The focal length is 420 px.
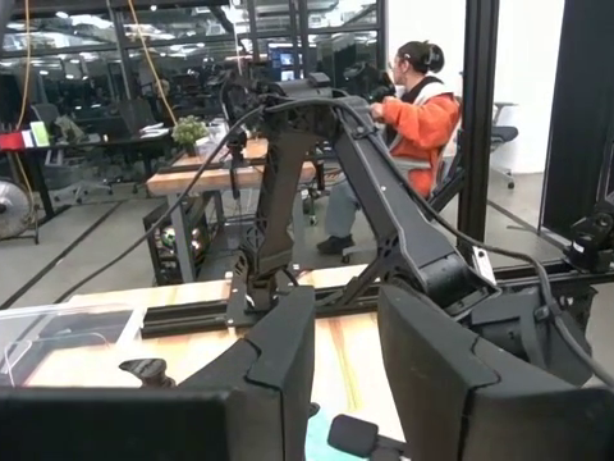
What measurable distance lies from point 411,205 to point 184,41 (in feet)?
13.803

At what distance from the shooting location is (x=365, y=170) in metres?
0.401

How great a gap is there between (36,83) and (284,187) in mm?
4338

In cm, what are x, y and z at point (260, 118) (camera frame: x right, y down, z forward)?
(-5.4, -12.9, 48.0)

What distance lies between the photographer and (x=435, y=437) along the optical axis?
0.070m

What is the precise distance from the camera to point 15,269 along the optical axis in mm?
3132

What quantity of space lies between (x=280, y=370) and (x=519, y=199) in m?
3.857

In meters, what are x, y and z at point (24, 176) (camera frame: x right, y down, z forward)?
(-2.571, -0.496, 3.771)

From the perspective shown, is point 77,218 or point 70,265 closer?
point 70,265

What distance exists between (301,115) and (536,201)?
3477 mm

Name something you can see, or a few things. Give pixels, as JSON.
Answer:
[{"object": "table", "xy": [244, 176]}]

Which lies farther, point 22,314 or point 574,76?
point 574,76

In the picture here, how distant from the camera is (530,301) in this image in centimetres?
30.7

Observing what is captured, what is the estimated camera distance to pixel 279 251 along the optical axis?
0.665 m

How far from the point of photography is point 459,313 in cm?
32.7

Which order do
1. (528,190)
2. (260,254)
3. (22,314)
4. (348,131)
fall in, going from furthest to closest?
(528,190), (260,254), (22,314), (348,131)

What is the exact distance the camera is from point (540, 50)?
3262 mm

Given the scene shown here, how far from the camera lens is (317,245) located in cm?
276.9
